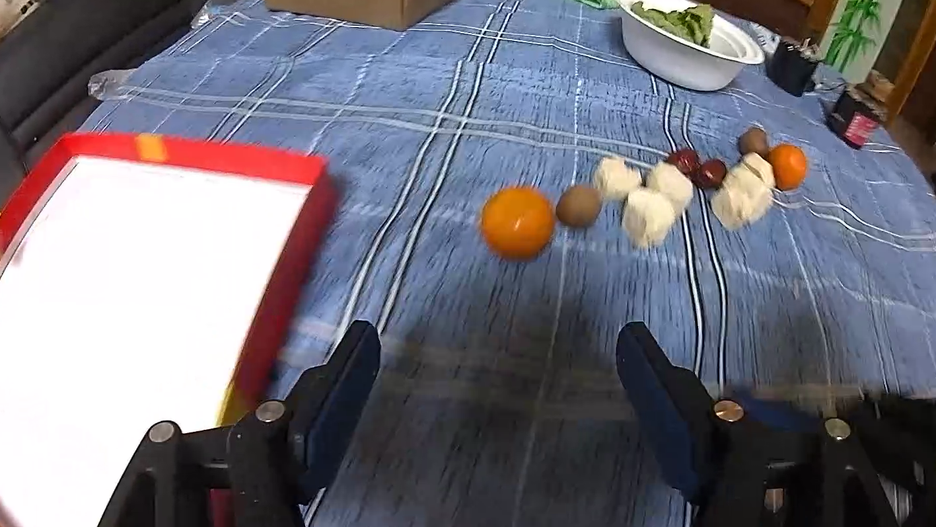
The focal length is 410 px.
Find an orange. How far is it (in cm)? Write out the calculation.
Position in the image: (515, 215)
Endpoints: (517, 186), (517, 259)
Span in the image = 259 - 186 = 73 px
Actual span: about 3.2 cm
Depth = focal length * actual span / span in the image = 410 * 3.2 / 73 = 18.0 cm
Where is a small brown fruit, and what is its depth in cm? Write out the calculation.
Position in the image: (578, 209)
Endpoints: (573, 227), (584, 185)
Span in the image = sqrt((584 - 573)^2 + (227 - 185)^2) = 43 px
Actual span: about 2.1 cm
Depth = focal length * actual span / span in the image = 410 * 2.1 / 43 = 20.0 cm
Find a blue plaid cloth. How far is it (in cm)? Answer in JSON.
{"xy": [501, 481], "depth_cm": 12.2}
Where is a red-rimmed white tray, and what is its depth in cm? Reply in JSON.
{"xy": [170, 334], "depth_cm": 13.4}
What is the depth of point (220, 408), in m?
0.101
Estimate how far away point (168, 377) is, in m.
0.122
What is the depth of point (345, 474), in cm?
11.7
